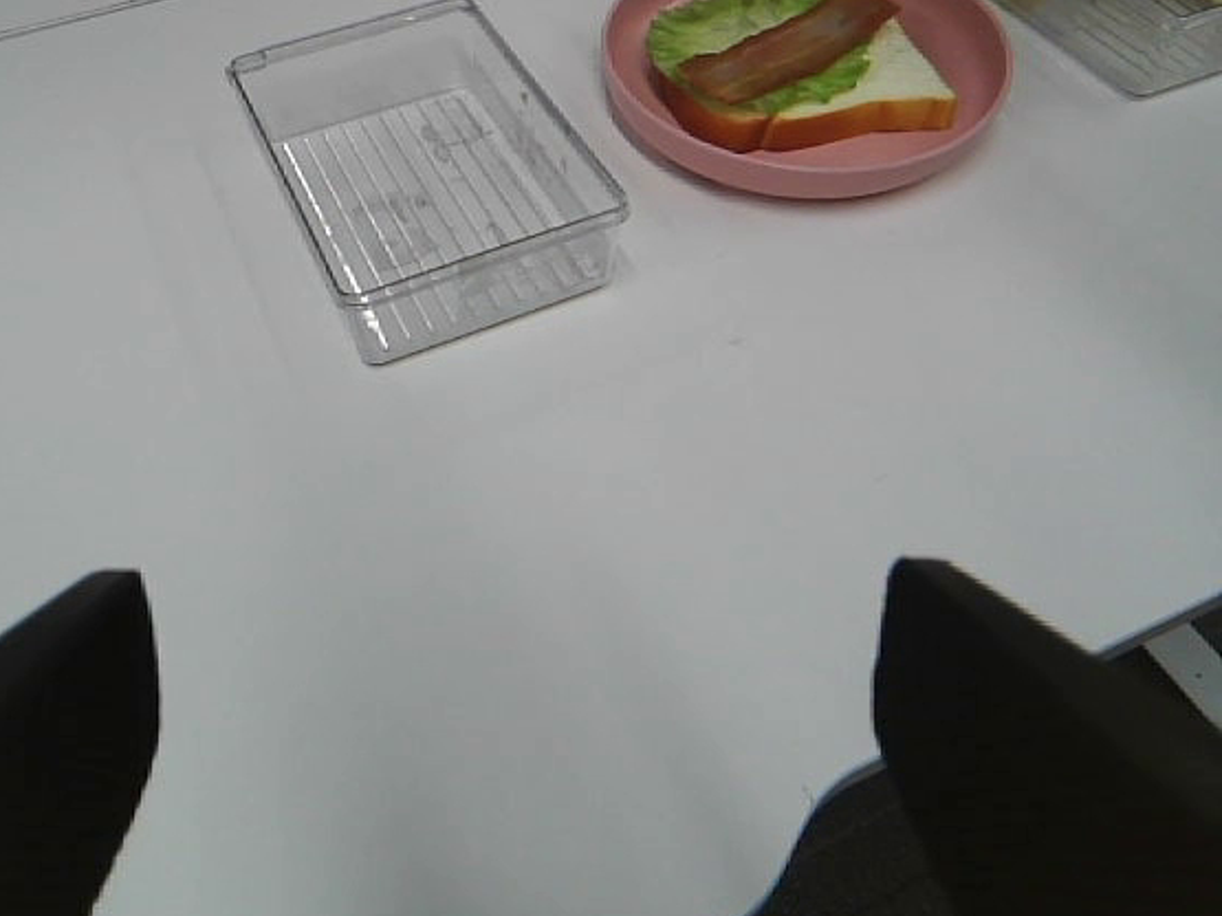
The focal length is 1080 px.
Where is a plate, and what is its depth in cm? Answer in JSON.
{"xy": [950, 23], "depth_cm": 59.7}
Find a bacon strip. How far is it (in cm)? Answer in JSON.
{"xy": [789, 51], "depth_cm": 56.5}
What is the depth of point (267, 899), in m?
0.34
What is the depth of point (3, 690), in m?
0.09
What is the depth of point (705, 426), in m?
0.45
